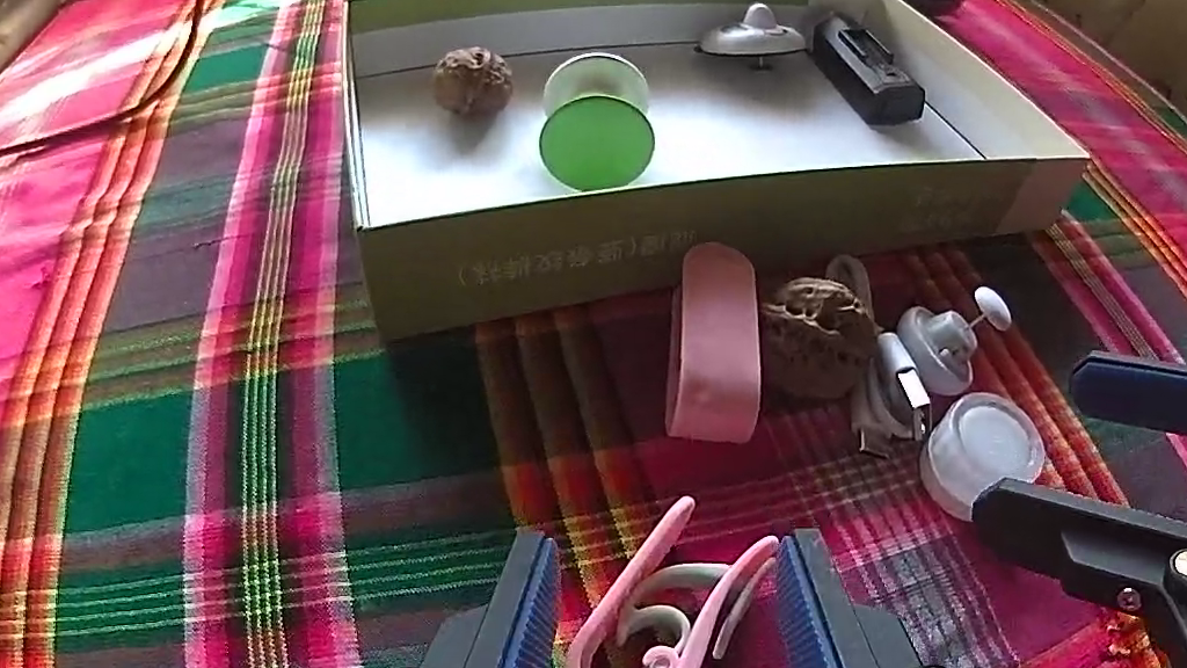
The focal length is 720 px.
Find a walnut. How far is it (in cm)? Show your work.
Position in the image: (816, 331)
Edge pixels: (818, 278), (818, 399)
Span in pixels = 399 - 278 = 121 px
Real span ~ 2.8 cm
Depth = focal length * real span / span in pixels = 720 * 2.8 / 121 = 16.7 cm
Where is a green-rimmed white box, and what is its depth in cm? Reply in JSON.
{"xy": [436, 179], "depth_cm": 20.7}
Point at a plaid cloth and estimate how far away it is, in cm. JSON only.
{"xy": [121, 467], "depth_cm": 13.4}
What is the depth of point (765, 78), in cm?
27.5
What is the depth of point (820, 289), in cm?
16.1
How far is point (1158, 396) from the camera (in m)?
0.15
